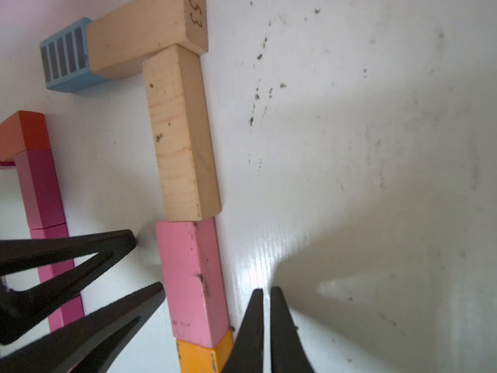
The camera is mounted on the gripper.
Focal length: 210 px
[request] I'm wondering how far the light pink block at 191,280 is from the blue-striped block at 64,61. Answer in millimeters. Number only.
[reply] 151
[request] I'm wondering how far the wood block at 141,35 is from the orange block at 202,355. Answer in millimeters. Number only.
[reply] 154
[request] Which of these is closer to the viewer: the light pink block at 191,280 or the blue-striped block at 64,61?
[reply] light pink block
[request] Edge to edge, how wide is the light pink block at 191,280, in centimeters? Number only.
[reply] 3.3
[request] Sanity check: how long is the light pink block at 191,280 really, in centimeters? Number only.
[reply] 6.1
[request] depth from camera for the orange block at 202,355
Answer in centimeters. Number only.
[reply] 10.9
